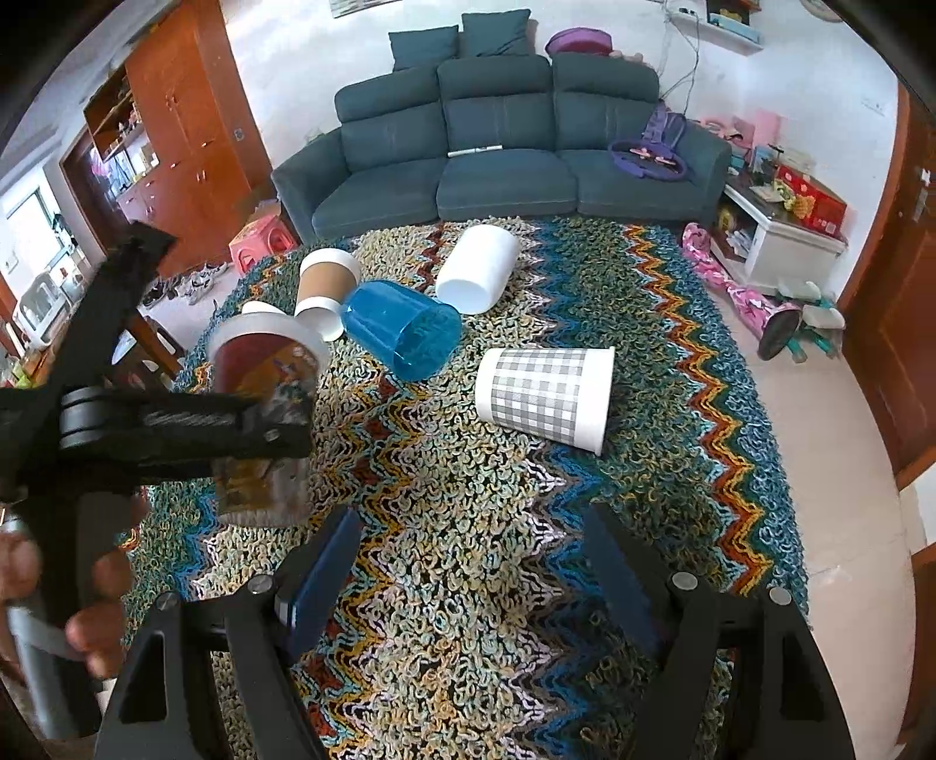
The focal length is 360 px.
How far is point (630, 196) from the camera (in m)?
1.126
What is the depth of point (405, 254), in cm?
42.2
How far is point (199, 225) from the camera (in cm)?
174.1
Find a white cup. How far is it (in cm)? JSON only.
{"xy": [472, 278], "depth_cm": 29.8}
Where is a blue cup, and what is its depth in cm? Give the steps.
Pixel: (410, 331)
Endpoints: (374, 356), (425, 295)
Size in the image = sqrt((425 - 374)**2 + (356 - 295)**2) = 80 px
True size ~ 6.2 cm
Distance from the camera = focal length * true size / size in the image = 360 * 6.2 / 80 = 27.9 cm
